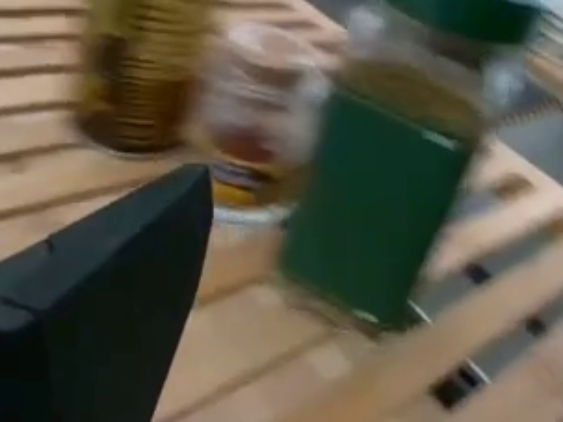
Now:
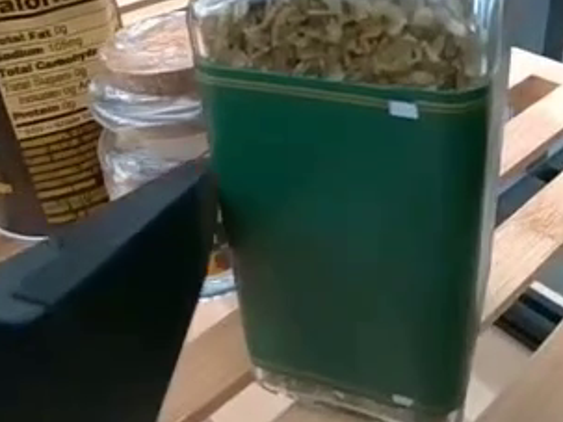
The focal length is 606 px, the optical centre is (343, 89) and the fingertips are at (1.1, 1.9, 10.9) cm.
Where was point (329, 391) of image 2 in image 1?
[317, 299]
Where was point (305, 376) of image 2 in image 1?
[308, 286]
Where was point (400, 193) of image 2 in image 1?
[411, 183]
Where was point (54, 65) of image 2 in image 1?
[171, 33]
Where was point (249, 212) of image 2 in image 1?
[322, 173]
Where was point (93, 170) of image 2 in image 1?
[168, 113]
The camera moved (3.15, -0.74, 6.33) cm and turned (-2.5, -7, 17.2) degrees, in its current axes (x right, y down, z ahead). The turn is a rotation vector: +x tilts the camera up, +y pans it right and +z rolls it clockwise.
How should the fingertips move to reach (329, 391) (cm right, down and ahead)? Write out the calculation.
Same point in image 1: (317, 299)
Lens distortion: small
Corrected for the turn = (317, 299) rotated by (2.5, 7, -17.2) degrees = (449, 259)
Parallax in y = 259 - 391 = -132 px
Pixels from centre = 259 - 89 = 170 px
Depth = (focal length · move down - pixels from centre · move ahead) / parallax = (606 · (-0.74) - 170 · 6.33) / (-132) = (-448.44 - 1076.1) / (-132) = -1524.54 / (-132) = 11.5 cm
Right of the camera = (x - centre x) · depth / focal length = (329 - 343) · 11.5 / 606 = -0.3 cm
Down from the camera = (y - centre y) · depth / focal length = (391 - 89) · 11.5 / 606 = 5.7 cm
From the fingertips = (right, down, depth) - fingertips = (-0.3, 5.7, 11.5) - (1.1, 1.9, 10.9) = (-1.4, 3.8, 0.6) cm
If I closed now, would that point be between the fingertips? no
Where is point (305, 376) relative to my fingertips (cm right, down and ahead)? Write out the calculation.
Same point in image 1: (308, 286)
Lens distortion: small
Corrected for the turn = (308, 286) rotated by (2.5, 7, -17.2) degrees = (437, 249)
Parallax in x = 437 - 305 = 132 px
Pixels from centre = 437 - 343 = 94 px
Depth = (focal length · move right - pixels from centre · move ahead) / parallax = (606 · 3.15 - 94 · 6.33) / 132 = (1908.9 - 595.02) / 132 = 1313.88 / 132 = 10.0 cm
Right of the camera = (x - centre x) · depth / focal length = (305 - 343) · 10.0 / 606 = -0.6 cm
Down from the camera = (y - centre y) · depth / focal length = (376 - 89) · 10.0 / 606 = 4.7 cm
From the fingertips = (right, down, depth) - fingertips = (-0.6, 4.7, 10.0) - (1.1, 1.9, 10.9) = (-1.7, 2.8, -0.9) cm
If I closed now, would that point be between the fingertips? no
